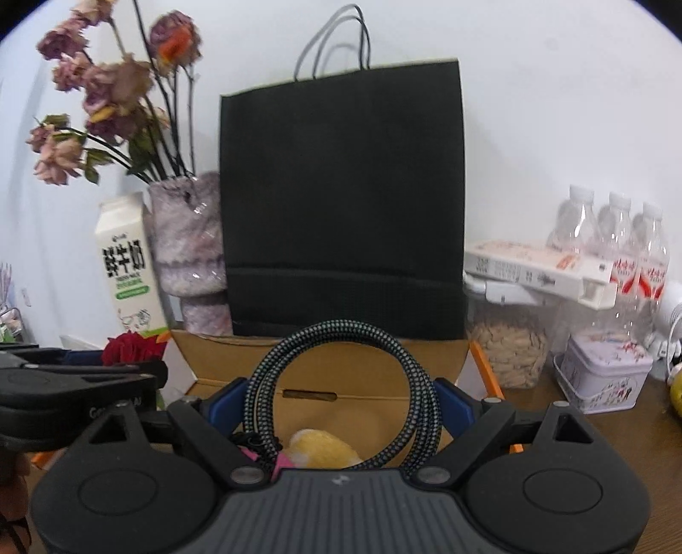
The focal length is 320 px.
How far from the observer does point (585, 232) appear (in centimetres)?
28.5

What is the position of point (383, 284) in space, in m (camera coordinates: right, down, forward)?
(0.038, -0.021, 0.291)

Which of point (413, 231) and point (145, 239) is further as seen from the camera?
point (145, 239)

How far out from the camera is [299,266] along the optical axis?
31.4 centimetres

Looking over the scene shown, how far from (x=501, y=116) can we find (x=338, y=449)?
377 mm

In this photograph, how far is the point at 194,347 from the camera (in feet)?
1.062

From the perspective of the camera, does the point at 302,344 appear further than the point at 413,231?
No

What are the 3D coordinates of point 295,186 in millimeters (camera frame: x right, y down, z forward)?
(-45, -115, 284)

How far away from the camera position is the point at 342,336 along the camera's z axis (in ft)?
0.455

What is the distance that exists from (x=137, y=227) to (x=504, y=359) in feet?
1.476

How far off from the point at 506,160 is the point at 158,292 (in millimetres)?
464

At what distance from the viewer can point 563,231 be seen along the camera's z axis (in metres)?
0.302

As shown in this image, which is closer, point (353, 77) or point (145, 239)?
point (353, 77)

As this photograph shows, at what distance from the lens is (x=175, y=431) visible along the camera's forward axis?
74 millimetres

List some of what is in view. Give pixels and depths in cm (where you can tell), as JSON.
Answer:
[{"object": "coiled braided cable", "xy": [341, 384]}, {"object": "yellow plush toy", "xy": [322, 448], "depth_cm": 18.4}]

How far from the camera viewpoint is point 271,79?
337mm

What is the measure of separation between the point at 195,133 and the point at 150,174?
128mm

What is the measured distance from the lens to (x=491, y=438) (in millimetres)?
67
